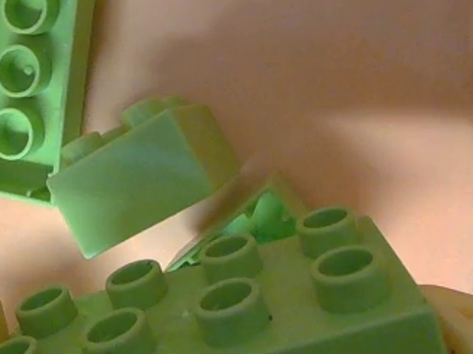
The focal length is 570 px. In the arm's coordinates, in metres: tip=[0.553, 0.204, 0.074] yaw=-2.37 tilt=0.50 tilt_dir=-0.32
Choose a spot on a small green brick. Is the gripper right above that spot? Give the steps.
Small green brick: pixel (122, 179)
Going straight down, the gripper lands at: (199, 315)
Error right in the picture ≈ -0.020 m
Error up in the picture ≈ 0.020 m
Picture right, in the arm's axes = (cos(yaw), sin(yaw)) = (cos(-2.37), sin(-2.37)) = (-0.717, -0.697)
Picture up, in the arm's axes = (-sin(yaw), cos(yaw)) = (0.697, -0.717)
Move = error right × picture right + error up × picture up = -0.020 × (-0.717, -0.697) + 0.020 × (0.697, -0.717) = (0.028, 0.000) m
Target = tip + move = (0.553, 0.204) + (0.028, 0.000) = (0.581, 0.204) m
Length of the move = √(0.028² + 0.000²) = 0.028 m
Lined up (within 0.02 m)? 0.028 ≥ 0.02, so no
